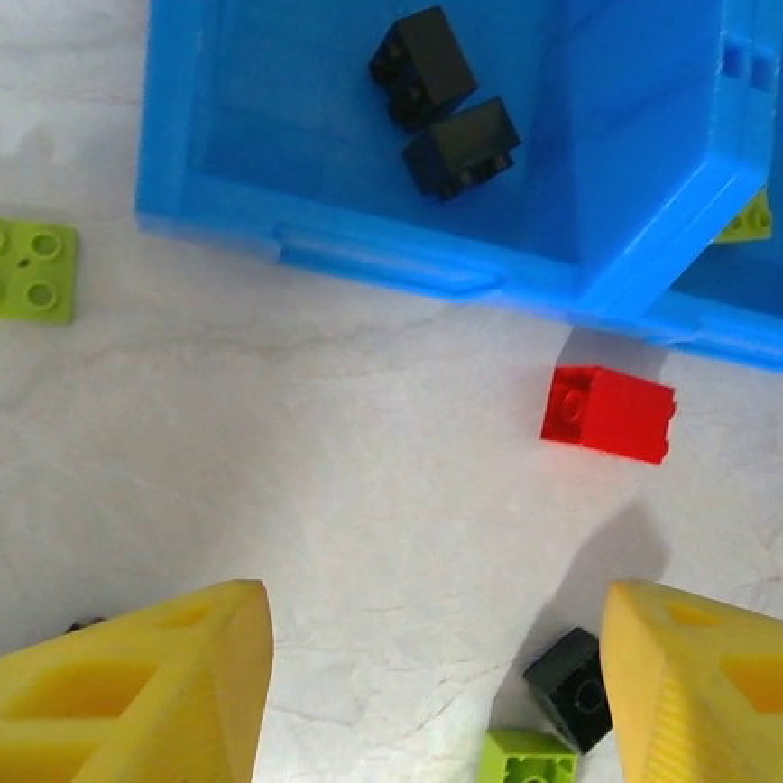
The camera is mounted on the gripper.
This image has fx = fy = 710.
Question: Measuring the gap starting at the gripper and ending at the red brick near (607, 414), which direction would the ruler point, from the camera's view, right or left?
a: right
b: left
Answer: a

Question: Moving the black brick near (571, 684) which way, right or left, would make it more off-centre in the picture?
a: left
b: right
Answer: b

